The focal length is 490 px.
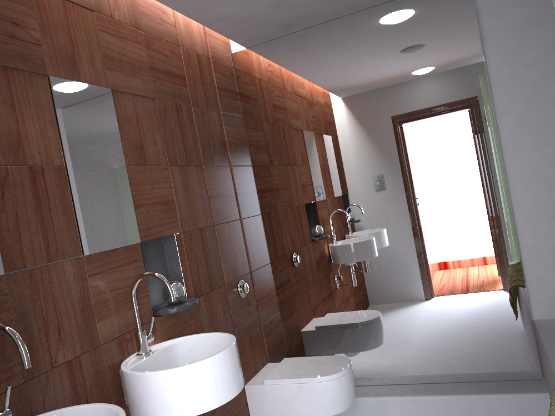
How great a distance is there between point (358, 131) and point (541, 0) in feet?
3.69

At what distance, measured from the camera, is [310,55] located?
2955 mm

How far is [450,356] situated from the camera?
9.19ft

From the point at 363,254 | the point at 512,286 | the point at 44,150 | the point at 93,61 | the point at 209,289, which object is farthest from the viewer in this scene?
the point at 363,254

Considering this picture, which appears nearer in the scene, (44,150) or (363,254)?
(44,150)

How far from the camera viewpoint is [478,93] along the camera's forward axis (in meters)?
2.64

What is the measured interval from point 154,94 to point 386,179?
1380 millimetres

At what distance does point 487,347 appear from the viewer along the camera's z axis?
2728 millimetres

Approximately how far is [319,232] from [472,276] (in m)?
0.90

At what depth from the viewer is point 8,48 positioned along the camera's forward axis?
156 centimetres

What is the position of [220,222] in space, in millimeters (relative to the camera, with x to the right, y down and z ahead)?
(-305, 81, 2651)

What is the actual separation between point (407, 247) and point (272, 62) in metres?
1.38

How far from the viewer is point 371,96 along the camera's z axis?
2845 mm

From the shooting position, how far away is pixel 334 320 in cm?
304

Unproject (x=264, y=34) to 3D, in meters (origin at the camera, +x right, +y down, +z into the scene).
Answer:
(-0.08, -1.03, 2.93)

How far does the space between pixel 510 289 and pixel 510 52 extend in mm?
1255

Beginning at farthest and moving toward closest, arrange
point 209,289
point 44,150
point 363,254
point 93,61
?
1. point 363,254
2. point 209,289
3. point 93,61
4. point 44,150

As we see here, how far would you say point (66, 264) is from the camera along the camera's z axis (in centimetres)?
164

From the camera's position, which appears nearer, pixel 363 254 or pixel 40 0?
pixel 40 0

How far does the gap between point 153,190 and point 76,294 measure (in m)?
0.63

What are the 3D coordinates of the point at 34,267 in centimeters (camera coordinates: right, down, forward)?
(-76, 19, 153)

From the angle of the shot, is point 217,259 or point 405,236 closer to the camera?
point 217,259

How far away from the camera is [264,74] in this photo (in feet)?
10.1
